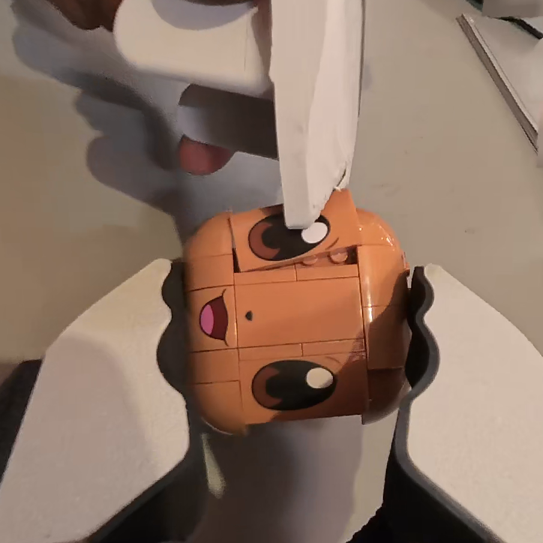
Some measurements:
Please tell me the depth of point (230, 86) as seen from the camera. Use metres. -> In this image, the depth of point (230, 86) is roughly 0.119 metres.
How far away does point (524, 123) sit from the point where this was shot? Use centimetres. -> Point (524, 123) has a depth from the camera of 31.0 centimetres.
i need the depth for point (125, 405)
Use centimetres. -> Point (125, 405) has a depth from the camera of 8.1 centimetres.
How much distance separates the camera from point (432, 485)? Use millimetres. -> The estimated depth of point (432, 485) from the camera is 66 millimetres.
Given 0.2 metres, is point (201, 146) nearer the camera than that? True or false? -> true
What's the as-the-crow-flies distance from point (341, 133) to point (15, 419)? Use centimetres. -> The distance from point (341, 133) to point (15, 419) is 9.2 centimetres.
